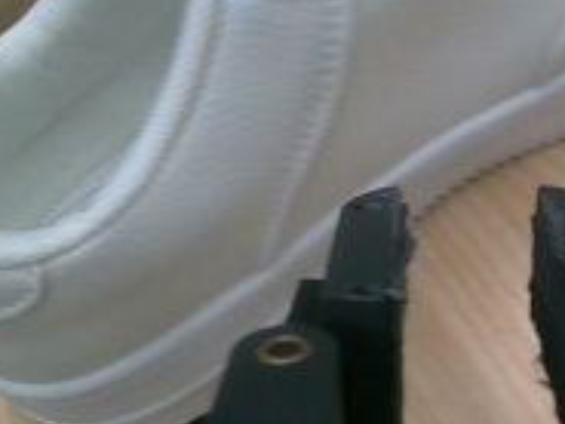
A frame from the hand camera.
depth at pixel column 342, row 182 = 15.1 centimeters
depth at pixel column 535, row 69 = 15.6 centimeters
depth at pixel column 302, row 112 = 13.2 centimeters
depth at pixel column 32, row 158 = 19.2 centimeters
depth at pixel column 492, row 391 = 15.5 centimeters
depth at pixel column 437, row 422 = 15.7 centimeters
